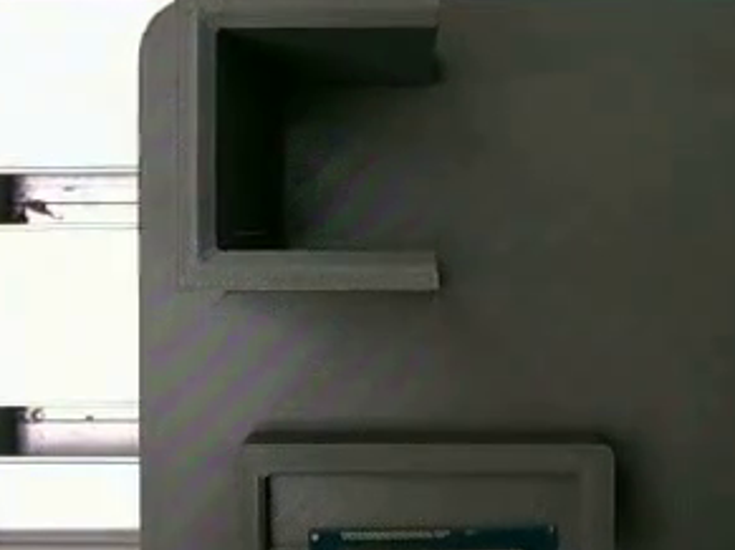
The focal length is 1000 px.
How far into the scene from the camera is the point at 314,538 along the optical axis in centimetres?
15.4

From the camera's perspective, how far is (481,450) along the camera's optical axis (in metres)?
0.15

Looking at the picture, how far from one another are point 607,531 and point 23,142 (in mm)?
116

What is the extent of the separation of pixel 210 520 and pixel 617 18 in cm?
10.5

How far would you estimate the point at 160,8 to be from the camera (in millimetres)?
172

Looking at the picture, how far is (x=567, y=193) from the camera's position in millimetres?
162

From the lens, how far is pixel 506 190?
0.534 ft

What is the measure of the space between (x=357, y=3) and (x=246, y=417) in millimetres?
71

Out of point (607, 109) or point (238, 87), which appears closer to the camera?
point (238, 87)

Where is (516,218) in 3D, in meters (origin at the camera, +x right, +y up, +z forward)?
(0.024, 0.009, 0.163)

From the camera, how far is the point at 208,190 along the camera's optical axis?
0.12 metres

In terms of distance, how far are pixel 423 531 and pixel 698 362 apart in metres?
0.05

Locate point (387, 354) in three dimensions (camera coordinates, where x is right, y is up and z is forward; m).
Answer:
(0.003, -0.013, 0.163)

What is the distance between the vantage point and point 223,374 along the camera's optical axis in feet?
0.54

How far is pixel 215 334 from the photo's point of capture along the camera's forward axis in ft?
0.54

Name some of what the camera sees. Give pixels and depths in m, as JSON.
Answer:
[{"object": "grey plastic tray", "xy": [665, 349], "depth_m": 0.162}, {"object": "shallow square nest", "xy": [425, 483], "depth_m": 0.154}]

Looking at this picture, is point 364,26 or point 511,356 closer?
point 364,26
